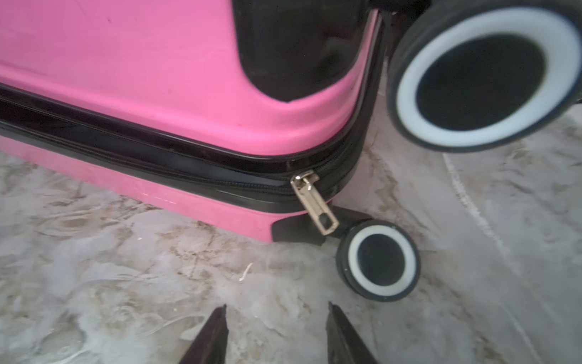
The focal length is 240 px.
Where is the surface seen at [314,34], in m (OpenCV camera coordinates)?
(0.007, -0.046, 0.080)

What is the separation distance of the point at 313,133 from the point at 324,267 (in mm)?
141

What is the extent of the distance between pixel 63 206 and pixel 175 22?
0.870 feet

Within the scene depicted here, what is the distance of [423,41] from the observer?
0.074m

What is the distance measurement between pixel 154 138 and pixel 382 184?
229 mm

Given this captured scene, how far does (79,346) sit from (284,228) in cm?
18.5

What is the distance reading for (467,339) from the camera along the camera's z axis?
19.8 centimetres

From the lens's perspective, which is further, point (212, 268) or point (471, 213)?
point (471, 213)

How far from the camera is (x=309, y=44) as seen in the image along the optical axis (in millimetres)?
83

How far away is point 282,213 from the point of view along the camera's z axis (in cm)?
15.6

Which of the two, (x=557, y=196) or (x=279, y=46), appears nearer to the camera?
(x=279, y=46)

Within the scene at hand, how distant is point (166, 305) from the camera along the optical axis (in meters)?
0.198

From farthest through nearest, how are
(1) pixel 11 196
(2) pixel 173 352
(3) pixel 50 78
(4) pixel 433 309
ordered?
(1) pixel 11 196
(4) pixel 433 309
(2) pixel 173 352
(3) pixel 50 78

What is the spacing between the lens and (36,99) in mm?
138

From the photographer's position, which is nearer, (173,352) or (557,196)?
(173,352)

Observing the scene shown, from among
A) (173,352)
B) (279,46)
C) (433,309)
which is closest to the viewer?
(279,46)

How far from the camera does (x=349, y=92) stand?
0.377 ft

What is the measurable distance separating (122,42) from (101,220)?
207 millimetres

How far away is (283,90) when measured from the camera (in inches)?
3.80

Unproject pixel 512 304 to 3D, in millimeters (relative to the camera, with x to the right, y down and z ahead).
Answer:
(186, 96, 213)

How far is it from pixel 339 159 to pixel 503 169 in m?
0.254

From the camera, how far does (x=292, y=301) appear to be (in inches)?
8.09

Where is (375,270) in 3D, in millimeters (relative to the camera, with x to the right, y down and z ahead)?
(61, 60, 179)
